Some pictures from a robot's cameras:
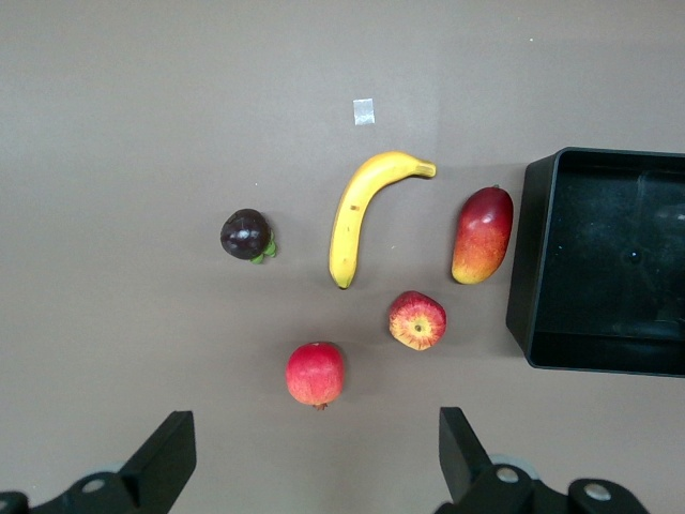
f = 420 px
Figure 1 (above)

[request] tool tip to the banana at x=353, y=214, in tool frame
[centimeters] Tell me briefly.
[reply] The banana at x=353, y=214 is 1.9 cm right, 8.9 cm up and 34.4 cm forward.
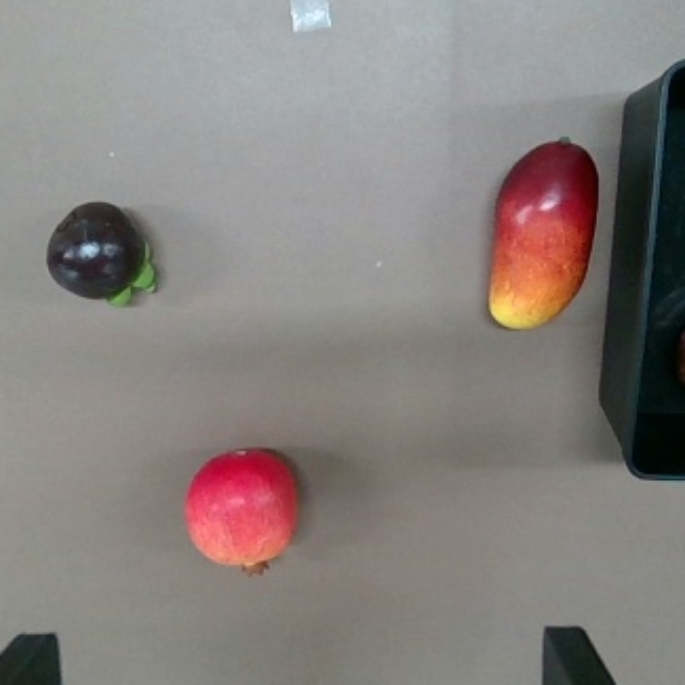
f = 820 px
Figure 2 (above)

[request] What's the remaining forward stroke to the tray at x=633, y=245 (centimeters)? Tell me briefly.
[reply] It's 33.6 cm.
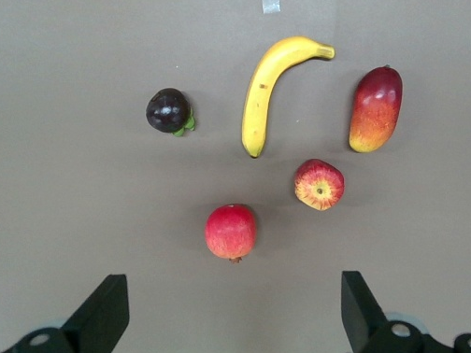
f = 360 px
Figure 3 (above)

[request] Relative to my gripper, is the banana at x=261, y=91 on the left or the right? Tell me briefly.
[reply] right
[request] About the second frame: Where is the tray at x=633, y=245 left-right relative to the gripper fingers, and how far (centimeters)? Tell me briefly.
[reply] Around 17.5 cm right.
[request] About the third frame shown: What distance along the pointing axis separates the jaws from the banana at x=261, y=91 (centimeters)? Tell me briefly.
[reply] It's 34.2 cm.
